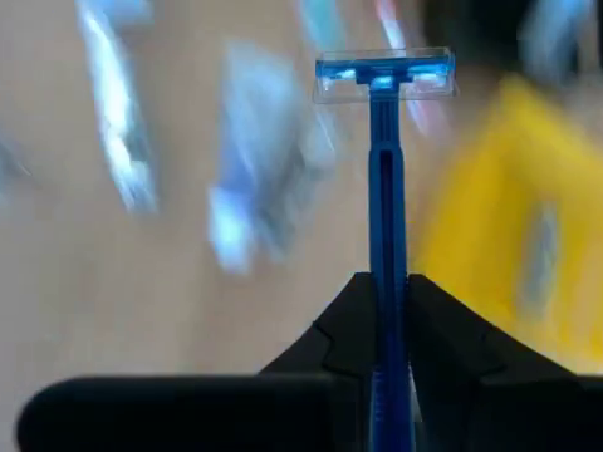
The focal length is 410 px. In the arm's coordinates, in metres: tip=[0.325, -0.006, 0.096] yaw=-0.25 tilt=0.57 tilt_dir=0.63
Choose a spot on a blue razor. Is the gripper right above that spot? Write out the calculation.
Blue razor: pixel (383, 188)
Where the gripper would land: (292, 273)
Offset right in the picture ≈ -0.008 m, ignoring height (the point only appears right of the landing spot because of the viewpoint)
Offset up in the picture ≈ 0.027 m
Picture right, in the arm's axes = (cos(yaw), sin(yaw)) = (cos(-0.25), sin(-0.25)) = (0.969, -0.247)
Picture up, in the arm's axes = (-sin(yaw), cos(yaw)) = (0.247, 0.969)
Move = offset right × picture right + offset up × picture up = -0.008 × (0.969, -0.247) + 0.027 × (0.247, 0.969) = (-0.001, 0.028) m
New position = tip + move = (0.325, -0.006) + (-0.001, 0.028) = (0.324, 0.022) m
Length of the move = √((-0.001)² + 0.028²) = 0.028 m
Lined up (within 0.02 m)? 0.028 ≥ 0.02, so no
